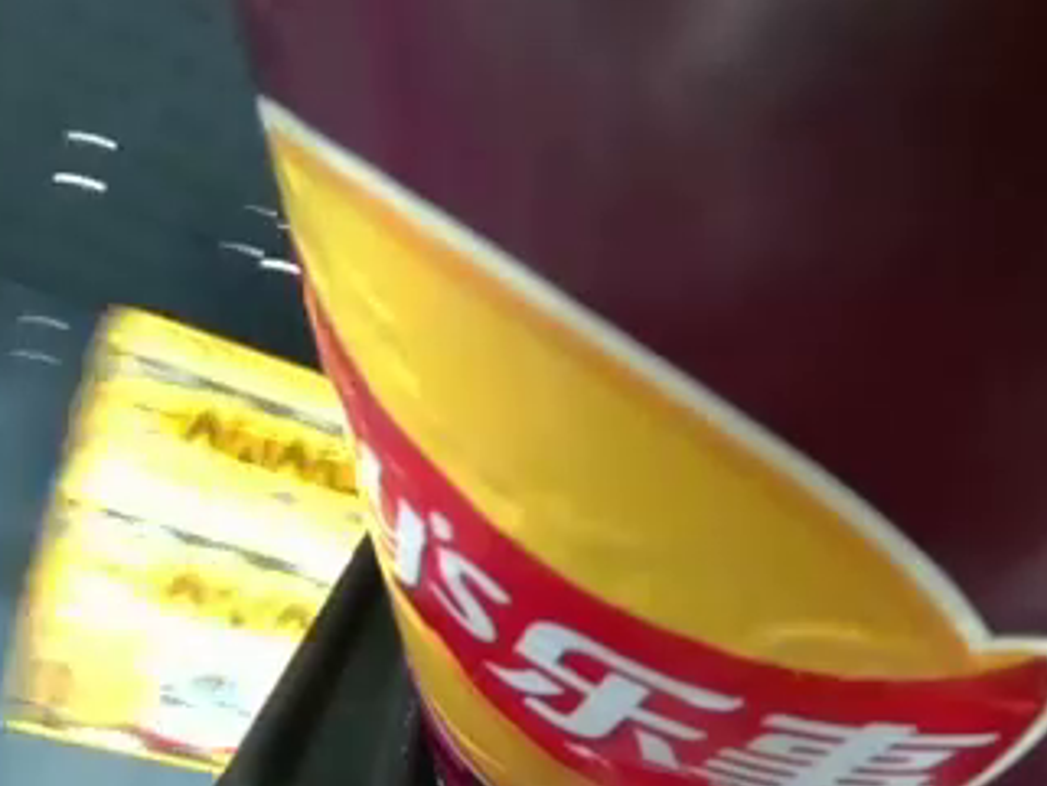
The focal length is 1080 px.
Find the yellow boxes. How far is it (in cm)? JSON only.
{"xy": [190, 559], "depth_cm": 33.8}
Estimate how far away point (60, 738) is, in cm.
36.8
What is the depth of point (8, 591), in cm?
41.2
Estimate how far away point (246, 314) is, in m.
0.514
